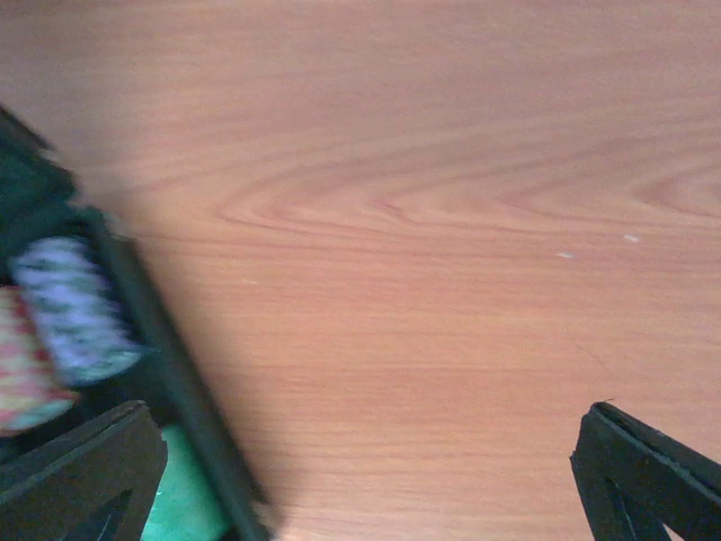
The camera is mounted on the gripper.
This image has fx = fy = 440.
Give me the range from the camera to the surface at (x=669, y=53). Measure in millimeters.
253
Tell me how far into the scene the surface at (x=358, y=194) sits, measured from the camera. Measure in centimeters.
25.7
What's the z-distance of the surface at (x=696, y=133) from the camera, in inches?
9.5
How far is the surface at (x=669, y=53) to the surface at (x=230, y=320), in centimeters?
29.6
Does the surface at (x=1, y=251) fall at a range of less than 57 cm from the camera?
yep
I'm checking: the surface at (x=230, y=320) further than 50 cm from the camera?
nope
